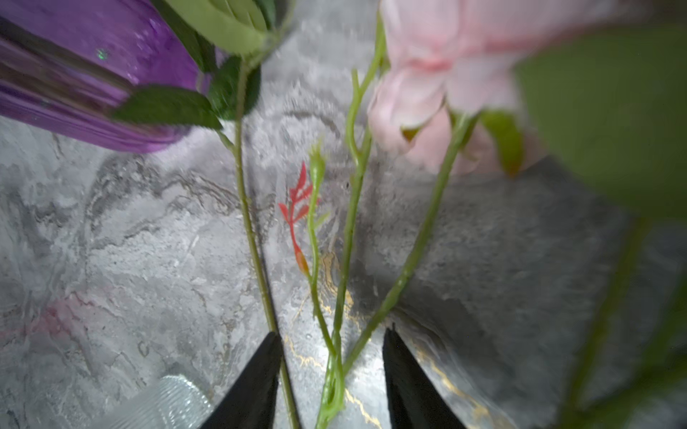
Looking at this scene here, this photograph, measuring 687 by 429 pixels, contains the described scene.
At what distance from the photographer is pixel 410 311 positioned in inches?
4.41

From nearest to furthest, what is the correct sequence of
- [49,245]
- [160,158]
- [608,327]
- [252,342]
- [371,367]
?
1. [608,327]
2. [371,367]
3. [252,342]
4. [160,158]
5. [49,245]

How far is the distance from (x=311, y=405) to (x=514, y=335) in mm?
106

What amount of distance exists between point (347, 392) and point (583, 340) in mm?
101

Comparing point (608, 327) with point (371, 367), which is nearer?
point (608, 327)

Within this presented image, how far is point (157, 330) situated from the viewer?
18.7 cm

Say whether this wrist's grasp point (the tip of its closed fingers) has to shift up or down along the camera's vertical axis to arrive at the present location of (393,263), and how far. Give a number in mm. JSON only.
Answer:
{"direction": "up", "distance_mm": 25}

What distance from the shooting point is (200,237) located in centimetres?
16.9

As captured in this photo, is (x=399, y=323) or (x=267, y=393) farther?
(x=399, y=323)

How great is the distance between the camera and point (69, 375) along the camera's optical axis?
24.3cm

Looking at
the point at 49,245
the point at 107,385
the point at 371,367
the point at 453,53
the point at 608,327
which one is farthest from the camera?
the point at 49,245

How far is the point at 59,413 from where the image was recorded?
250 millimetres

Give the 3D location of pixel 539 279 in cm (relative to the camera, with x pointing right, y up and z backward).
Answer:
(8.1, -2.6, -9.3)

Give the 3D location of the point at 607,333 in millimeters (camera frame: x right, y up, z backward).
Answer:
(98, -41, -85)

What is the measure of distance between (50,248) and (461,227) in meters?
0.399

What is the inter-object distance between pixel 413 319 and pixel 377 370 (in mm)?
31

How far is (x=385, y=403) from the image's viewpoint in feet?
0.380

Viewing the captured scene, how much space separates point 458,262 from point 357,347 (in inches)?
2.50

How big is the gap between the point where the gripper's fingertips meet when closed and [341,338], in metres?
0.034

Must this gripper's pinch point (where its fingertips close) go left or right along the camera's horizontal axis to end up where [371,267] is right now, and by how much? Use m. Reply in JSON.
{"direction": "right", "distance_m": 0.021}

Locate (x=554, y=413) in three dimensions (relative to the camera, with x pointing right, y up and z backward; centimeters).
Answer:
(8.4, -7.2, -9.0)

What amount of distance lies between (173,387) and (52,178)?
0.858 feet

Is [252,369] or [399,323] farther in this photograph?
[399,323]

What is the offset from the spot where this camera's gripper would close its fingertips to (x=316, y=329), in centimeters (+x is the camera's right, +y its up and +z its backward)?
(-0.7, -1.2, -3.7)

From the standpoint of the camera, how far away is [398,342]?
0.273 ft

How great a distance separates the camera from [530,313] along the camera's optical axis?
0.094 m

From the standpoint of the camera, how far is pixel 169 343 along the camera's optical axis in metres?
0.181
